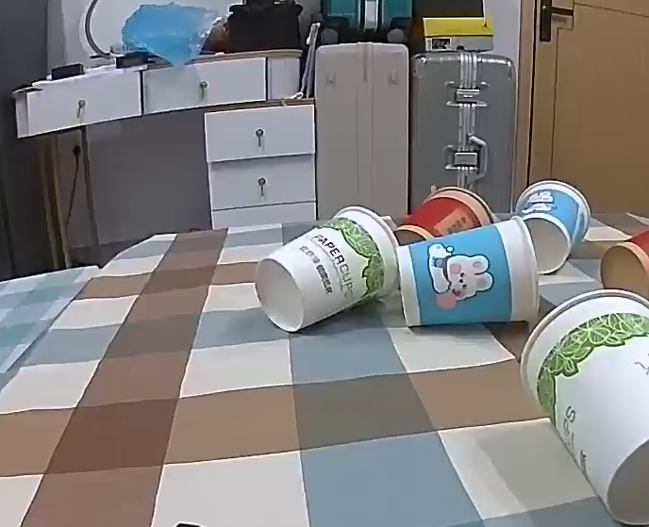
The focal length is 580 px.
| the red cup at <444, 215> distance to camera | 50.7 cm |
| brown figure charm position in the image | brown figure charm not visible |
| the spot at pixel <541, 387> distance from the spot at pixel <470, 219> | 27.6 cm |
